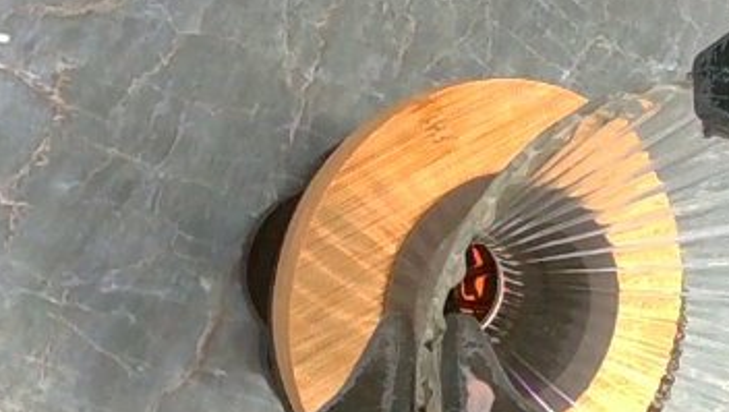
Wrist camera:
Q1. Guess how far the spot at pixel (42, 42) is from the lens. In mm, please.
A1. 263 millimeters.

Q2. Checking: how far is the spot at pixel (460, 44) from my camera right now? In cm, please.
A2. 30 centimeters.

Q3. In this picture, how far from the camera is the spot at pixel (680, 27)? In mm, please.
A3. 319 millimeters.

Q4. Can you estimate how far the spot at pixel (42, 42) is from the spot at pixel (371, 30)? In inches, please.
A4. 4 inches.

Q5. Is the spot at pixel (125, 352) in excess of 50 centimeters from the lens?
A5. Nope.

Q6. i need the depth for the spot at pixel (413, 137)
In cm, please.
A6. 19 centimeters.

